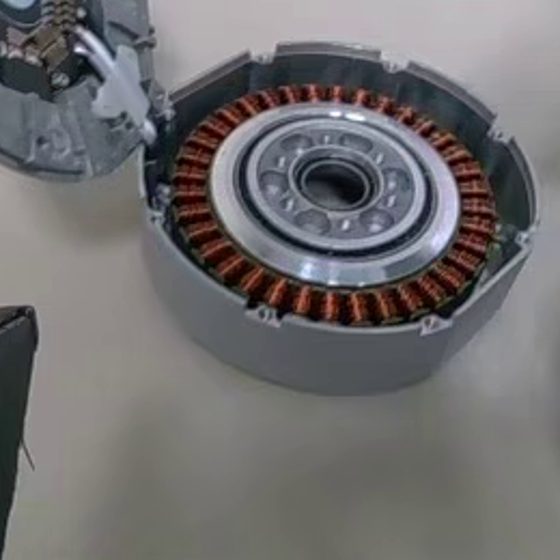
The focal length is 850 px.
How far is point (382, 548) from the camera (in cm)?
16.4
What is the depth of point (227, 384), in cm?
18.4
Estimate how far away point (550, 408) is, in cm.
18.7
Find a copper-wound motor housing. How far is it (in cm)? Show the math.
Position in the image: (298, 278)
Edges: (145, 150), (512, 284)
Span in the image = √((512 − 145)² + (284 − 150)²) = 391 px
Actual span ≈ 8.7 cm
Distance = focal length × actual span ÷ span in the image = 850 × 8.7 ÷ 391 = 18.9 cm
